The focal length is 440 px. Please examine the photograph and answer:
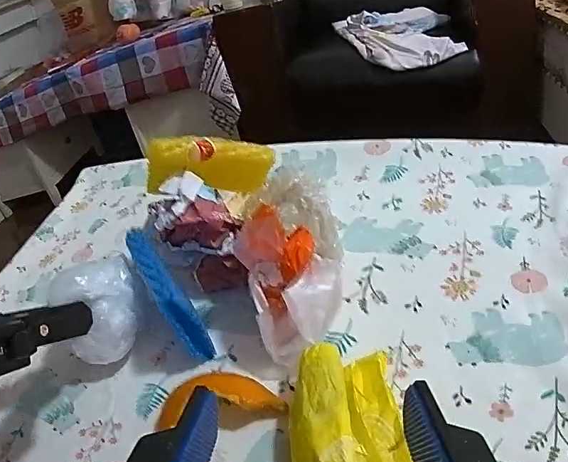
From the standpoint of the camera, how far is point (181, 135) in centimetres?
147.5

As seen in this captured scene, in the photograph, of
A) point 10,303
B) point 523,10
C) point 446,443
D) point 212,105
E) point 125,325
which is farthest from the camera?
point 212,105

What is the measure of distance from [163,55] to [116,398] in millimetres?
1250

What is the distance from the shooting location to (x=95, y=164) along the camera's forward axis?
6.428 feet

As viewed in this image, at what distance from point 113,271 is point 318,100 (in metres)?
1.058

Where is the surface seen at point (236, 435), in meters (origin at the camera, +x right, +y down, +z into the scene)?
(-0.024, 0.097, 0.194)

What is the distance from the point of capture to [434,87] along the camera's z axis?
1.097 m

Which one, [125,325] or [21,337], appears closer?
[21,337]

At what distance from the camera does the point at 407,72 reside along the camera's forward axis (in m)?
1.098

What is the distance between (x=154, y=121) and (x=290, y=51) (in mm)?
538

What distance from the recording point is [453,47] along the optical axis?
3.520 feet

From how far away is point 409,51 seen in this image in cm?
109.7

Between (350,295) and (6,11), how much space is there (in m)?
2.394

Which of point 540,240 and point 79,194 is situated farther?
point 79,194

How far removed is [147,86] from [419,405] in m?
1.420

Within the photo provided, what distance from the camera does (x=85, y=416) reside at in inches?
8.72

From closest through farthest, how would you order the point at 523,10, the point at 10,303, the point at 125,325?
the point at 125,325 → the point at 10,303 → the point at 523,10

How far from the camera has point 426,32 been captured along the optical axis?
1.218 m

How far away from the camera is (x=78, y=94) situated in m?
1.364

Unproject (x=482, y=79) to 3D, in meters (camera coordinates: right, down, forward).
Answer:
(0.542, -0.437, 1.086)

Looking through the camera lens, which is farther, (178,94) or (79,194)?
(178,94)

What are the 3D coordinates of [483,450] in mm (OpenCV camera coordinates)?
(43, 47, 79)

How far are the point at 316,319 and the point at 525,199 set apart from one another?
0.190m
